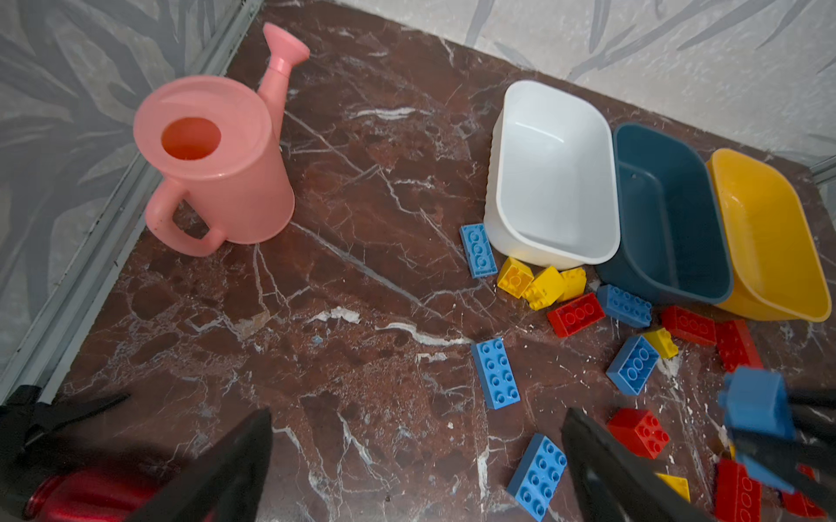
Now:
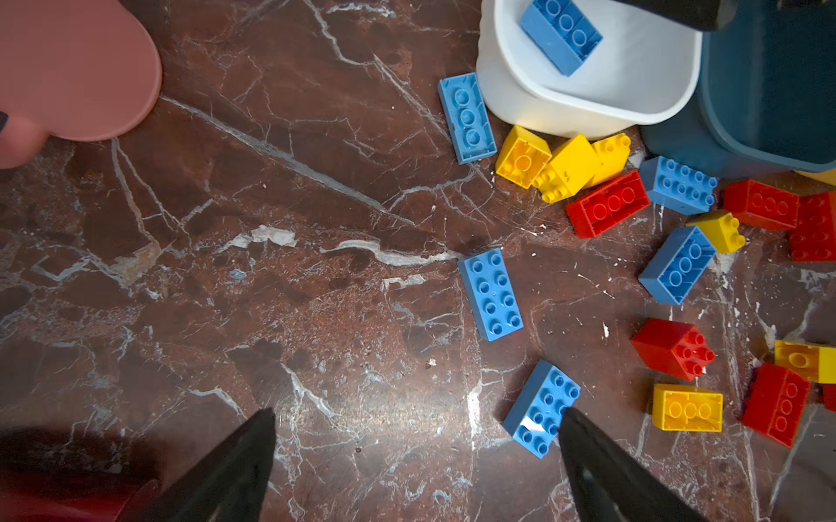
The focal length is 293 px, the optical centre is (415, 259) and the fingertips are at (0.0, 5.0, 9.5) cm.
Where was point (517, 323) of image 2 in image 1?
[515, 396]
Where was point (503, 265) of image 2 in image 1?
[504, 350]
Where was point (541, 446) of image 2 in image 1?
[539, 508]
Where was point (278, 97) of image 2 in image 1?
[360, 227]
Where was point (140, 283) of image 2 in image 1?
[251, 339]
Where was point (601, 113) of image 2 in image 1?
[561, 255]
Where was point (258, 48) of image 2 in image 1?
[352, 199]
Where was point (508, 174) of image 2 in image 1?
[505, 287]
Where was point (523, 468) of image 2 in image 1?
out of view
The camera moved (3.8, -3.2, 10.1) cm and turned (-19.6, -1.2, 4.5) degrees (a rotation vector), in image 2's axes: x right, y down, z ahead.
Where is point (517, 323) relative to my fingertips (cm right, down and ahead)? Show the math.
In image 1: (515, 396)
Lens distortion: small, but non-square pixels can throw off triangulation
Depth by eye ≈ 23.2 cm
Right of the camera ≈ 8.1 cm
Down from the camera ≈ 4.8 cm
From the fingertips = (right, down, depth) - fingertips = (8.1, 4.8, 23.2) - (0.0, 5.0, 9.5) = (8.1, -0.2, 13.7) cm
Between the fingers? no
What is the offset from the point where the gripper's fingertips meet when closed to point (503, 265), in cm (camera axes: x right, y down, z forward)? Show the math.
In image 1: (504, 350)
Lens distortion: small, but non-square pixels can throw off triangulation
Depth by eye ≈ 23.5 cm
Right of the camera = (x - centre x) * depth / focal length = (503 - 415) * 23.5 / 293 = 7.1 cm
Down from the camera = (y - centre y) * depth / focal length = (265 - 259) * 23.5 / 293 = 0.5 cm
From the fingertips = (right, down, depth) - fingertips = (7.1, 0.5, 23.5) - (0.0, 5.0, 9.5) = (7.1, -4.5, 14.0) cm
Between the fingers? no
